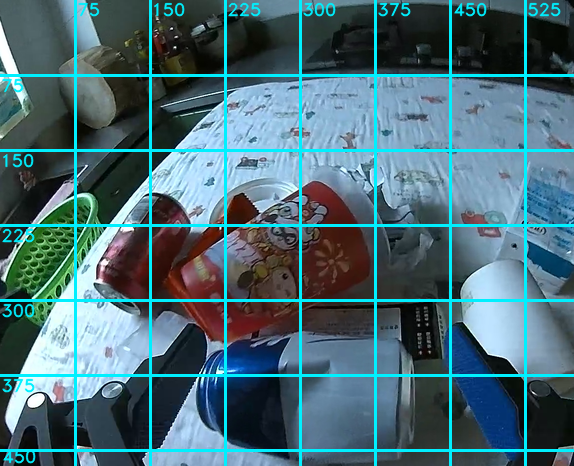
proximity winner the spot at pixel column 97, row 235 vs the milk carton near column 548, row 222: The milk carton near column 548, row 222.
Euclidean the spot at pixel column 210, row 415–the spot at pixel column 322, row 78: 63 cm.
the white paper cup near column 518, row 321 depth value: 12 cm.
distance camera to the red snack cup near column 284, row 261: 17 cm.
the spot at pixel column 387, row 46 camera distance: 72 cm.
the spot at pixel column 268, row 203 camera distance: 33 cm.
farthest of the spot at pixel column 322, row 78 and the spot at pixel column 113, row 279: The spot at pixel column 322, row 78.
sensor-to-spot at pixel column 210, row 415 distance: 14 cm.
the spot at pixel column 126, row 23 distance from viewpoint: 87 cm.
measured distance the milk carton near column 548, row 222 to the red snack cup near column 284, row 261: 20 cm.
